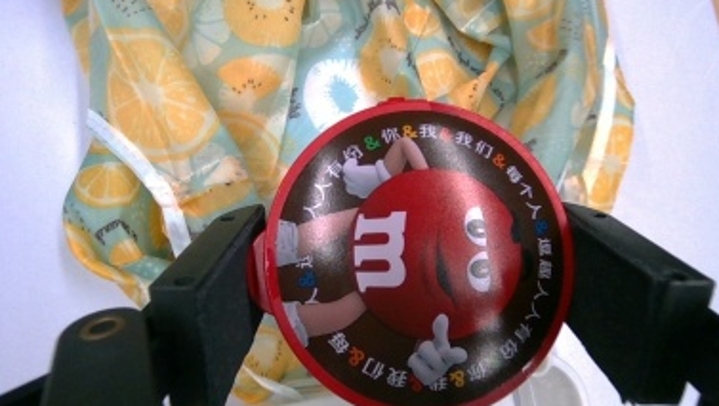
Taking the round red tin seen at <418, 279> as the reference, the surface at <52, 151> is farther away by 11.3 centimetres.
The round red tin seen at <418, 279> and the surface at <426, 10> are 20.2 centimetres apart.
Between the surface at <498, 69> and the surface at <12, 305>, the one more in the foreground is the surface at <12, 305>.
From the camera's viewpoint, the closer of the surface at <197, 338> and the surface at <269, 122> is the surface at <197, 338>.
